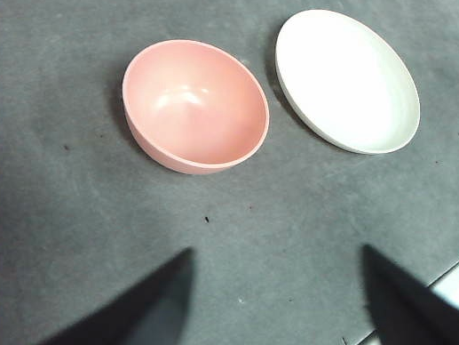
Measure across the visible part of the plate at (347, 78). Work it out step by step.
Physical span ≈ 20.0 cm
Opposite edges: (285, 22), (406, 143)
Apparent span = sqrt((406 - 285)^2 + (143 - 22)^2) = 171 px
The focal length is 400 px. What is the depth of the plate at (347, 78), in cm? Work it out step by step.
Distance = focal length * physical span / apparent span = 400 * 20.0 / 171 = 46.8 cm
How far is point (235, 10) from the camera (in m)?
0.476
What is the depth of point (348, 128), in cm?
46.5
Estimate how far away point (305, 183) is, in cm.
40.9
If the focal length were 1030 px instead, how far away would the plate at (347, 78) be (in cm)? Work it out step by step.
Distance = focal length * physical span / apparent span = 1030 * 20.0 / 171 = 120.5 cm
